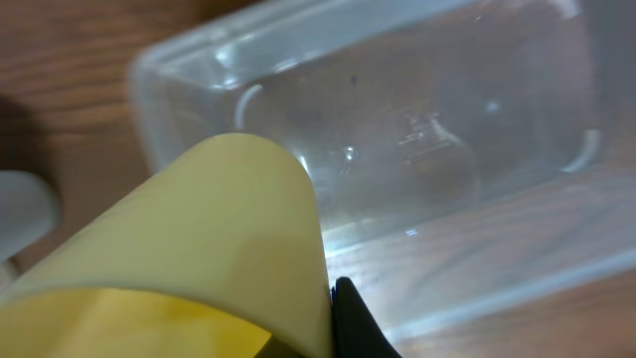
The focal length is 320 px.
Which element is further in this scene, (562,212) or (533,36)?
(562,212)

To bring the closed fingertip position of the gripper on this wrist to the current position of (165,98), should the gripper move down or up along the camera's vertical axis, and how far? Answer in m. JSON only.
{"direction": "up", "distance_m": 0.081}

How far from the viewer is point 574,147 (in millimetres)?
259

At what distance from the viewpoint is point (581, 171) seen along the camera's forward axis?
0.865 feet

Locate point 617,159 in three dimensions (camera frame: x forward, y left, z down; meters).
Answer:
(0.263, -0.245, -0.016)

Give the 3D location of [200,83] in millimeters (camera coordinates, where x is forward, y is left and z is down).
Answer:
(238, 89, -71)

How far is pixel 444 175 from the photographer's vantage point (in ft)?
0.852

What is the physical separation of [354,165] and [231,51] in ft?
0.412

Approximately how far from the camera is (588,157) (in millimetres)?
261

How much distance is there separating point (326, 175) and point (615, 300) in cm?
28.8

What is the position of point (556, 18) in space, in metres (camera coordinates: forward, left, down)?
(0.238, -0.175, -0.120)

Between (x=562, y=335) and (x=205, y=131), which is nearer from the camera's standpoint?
(x=205, y=131)

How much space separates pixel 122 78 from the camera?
0.783 feet

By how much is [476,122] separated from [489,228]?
0.090 meters

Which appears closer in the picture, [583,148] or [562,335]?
[583,148]

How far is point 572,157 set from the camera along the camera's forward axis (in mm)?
260

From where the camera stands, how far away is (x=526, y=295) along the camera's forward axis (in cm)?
28.7

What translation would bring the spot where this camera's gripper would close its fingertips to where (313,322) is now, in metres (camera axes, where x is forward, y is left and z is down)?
(-0.029, 0.000, -0.004)

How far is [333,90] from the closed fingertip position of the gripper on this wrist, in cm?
18.0

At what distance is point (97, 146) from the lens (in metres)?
0.249

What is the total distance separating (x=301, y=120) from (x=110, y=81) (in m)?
0.145

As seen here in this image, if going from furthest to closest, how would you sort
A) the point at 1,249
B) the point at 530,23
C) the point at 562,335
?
the point at 562,335, the point at 1,249, the point at 530,23

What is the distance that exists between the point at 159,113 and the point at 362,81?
0.143m

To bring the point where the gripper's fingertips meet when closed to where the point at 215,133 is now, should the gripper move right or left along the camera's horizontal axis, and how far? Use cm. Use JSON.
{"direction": "left", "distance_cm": 8.0}

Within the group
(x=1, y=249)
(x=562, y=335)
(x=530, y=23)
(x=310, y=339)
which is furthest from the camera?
(x=562, y=335)

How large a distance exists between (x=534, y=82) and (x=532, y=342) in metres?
0.235

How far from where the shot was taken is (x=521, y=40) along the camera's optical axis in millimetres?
240
